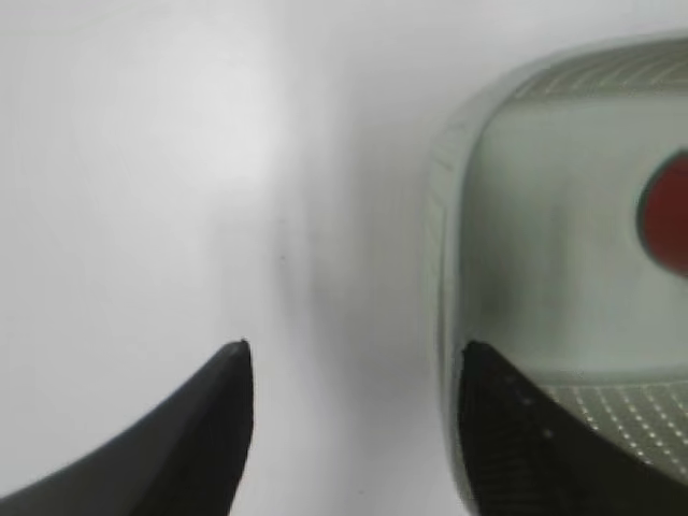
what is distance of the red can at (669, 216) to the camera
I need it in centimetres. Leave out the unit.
22.1
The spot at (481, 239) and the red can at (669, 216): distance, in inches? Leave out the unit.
3.0
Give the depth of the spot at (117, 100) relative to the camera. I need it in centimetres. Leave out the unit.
22.4
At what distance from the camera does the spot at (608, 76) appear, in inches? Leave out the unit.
8.7
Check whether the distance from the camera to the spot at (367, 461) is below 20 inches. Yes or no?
Yes
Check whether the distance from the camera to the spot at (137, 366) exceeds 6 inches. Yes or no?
Yes
